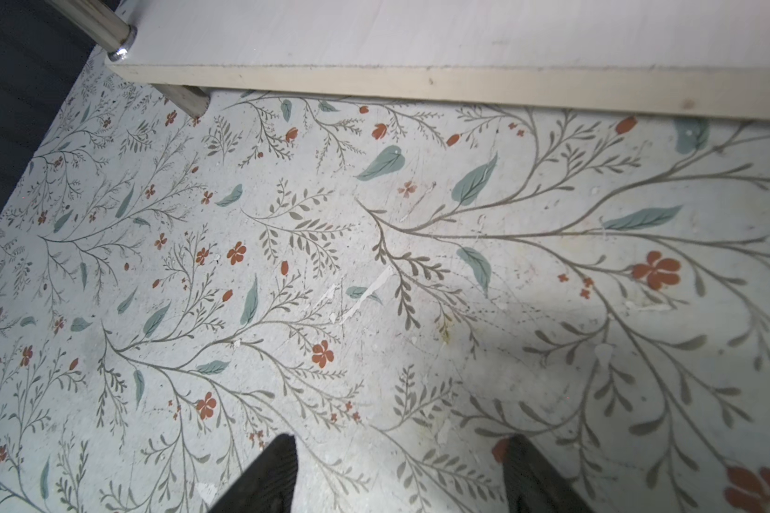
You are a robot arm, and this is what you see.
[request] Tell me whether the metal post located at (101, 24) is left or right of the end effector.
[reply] left
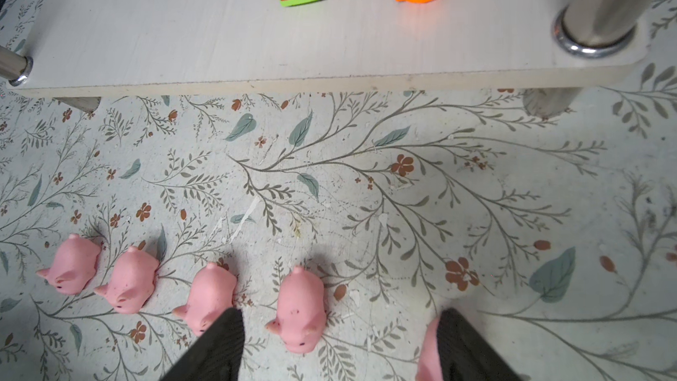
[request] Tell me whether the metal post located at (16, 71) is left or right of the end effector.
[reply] left
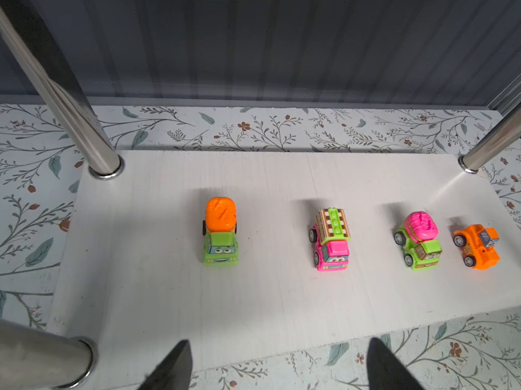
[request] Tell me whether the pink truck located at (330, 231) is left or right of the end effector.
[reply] right
